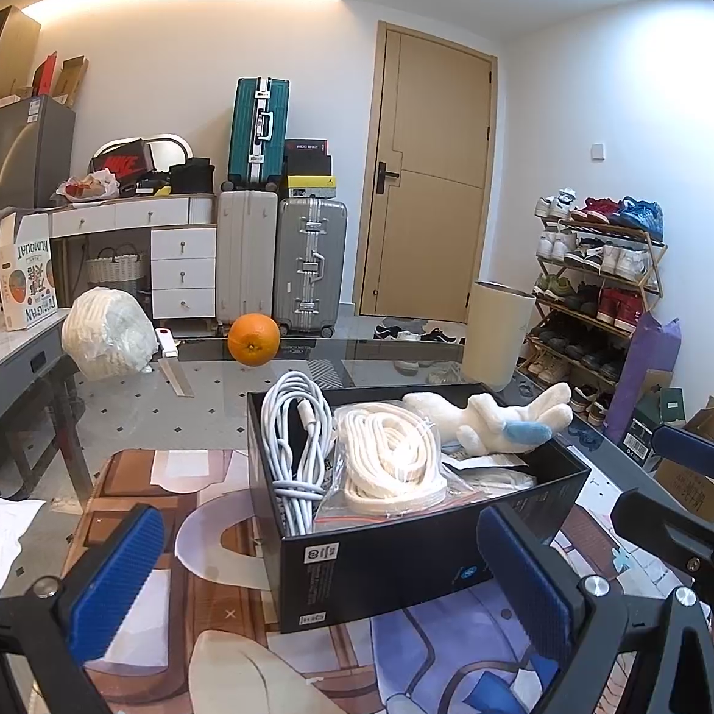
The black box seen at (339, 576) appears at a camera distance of 14 cm.
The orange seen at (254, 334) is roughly 6 cm across.
